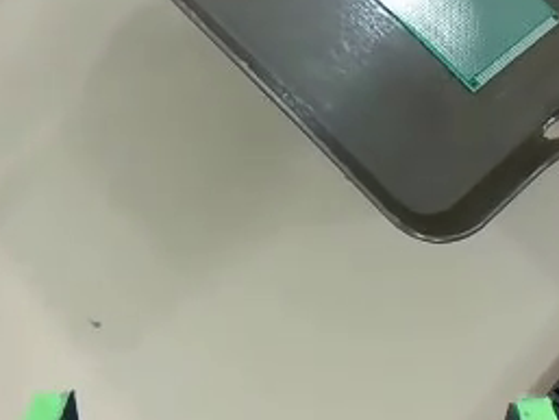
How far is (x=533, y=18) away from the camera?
0.454 metres

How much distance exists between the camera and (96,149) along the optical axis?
0.642m

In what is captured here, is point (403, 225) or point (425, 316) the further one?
point (425, 316)

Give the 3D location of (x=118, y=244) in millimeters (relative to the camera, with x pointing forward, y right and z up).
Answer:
(615, -129, -28)

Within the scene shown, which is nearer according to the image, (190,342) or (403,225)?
(403,225)

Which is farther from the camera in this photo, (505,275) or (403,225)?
(505,275)

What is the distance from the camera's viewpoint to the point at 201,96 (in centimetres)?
65.2

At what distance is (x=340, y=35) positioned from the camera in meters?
0.451

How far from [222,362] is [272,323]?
0.159 ft

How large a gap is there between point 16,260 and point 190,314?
154 mm

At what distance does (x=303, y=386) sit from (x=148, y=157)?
224mm

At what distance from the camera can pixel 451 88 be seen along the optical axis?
17.31 inches

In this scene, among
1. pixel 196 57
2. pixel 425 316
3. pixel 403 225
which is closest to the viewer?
pixel 403 225

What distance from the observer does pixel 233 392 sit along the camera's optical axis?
0.574 metres

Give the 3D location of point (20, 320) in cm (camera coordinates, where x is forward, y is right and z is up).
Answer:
(59.9, -20.8, -9.0)

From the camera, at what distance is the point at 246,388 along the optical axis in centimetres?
57.5

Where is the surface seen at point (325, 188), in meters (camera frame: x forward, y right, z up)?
(0.621, 0.036, 0.017)

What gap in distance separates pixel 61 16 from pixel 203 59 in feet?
0.476

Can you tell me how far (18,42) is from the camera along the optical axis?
26.73 inches

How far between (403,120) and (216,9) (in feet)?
0.428

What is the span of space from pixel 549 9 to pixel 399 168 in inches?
5.84

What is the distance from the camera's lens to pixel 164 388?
0.577 meters

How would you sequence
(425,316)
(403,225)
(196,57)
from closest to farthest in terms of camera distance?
(403,225)
(425,316)
(196,57)
